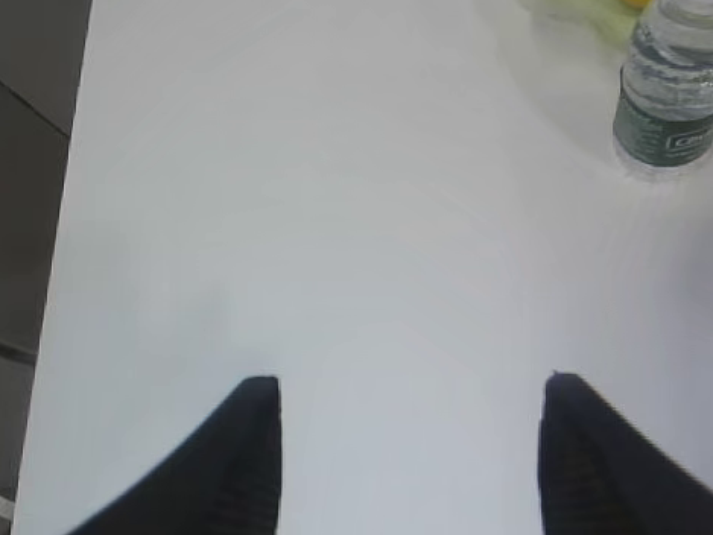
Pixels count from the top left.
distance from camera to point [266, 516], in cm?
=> Approximately 11.2 centimeters
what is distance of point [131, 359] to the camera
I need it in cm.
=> Approximately 51.3 centimeters
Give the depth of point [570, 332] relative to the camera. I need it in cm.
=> Approximately 44.8 centimeters
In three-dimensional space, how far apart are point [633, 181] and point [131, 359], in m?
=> Approximately 0.349 meters
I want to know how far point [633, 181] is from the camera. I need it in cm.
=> Approximately 47.1 centimeters
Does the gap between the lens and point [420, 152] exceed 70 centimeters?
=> No
